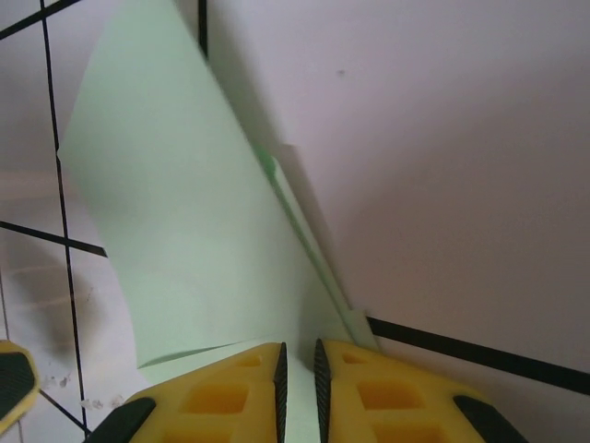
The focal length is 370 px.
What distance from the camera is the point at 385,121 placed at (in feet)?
0.254

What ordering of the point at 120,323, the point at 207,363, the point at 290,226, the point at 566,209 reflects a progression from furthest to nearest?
the point at 120,323, the point at 207,363, the point at 290,226, the point at 566,209

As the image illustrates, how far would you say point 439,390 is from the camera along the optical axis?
6.5 cm

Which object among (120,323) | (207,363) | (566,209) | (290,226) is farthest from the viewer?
(120,323)

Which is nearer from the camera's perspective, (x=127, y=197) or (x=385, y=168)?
(x=385, y=168)

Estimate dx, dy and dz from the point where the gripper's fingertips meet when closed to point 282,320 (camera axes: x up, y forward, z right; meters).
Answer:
(0.008, 0.008, -0.005)

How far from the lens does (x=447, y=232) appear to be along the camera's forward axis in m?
0.073

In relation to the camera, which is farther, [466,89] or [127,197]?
[127,197]

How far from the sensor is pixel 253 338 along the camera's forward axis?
0.109 metres

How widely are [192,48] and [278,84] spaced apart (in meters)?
0.035

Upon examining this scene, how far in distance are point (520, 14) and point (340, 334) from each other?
75 millimetres

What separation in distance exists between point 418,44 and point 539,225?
0.135 ft

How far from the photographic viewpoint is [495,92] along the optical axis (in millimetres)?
65

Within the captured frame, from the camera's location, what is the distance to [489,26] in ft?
0.211

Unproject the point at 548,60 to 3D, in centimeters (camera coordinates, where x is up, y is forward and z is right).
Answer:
(2.8, 6.0, 4.3)

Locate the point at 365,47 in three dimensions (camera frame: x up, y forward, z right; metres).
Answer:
(0.038, 0.078, 0.015)

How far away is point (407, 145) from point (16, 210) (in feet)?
0.727

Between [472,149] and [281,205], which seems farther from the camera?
[281,205]

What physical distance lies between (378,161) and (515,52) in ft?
0.101

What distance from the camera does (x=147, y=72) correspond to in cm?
12.0

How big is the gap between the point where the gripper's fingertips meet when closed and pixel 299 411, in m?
0.020

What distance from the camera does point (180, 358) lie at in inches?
5.21

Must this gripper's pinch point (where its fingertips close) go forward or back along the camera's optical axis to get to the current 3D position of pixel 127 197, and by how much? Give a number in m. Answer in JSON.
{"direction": "forward", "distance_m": 0.044}

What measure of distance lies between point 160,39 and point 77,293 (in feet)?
0.408

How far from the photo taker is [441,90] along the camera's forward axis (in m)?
0.070

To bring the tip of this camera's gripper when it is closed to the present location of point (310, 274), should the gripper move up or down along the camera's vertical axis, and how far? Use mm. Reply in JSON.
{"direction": "up", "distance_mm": 22}

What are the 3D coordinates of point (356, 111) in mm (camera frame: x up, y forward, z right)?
(25, 81, 14)
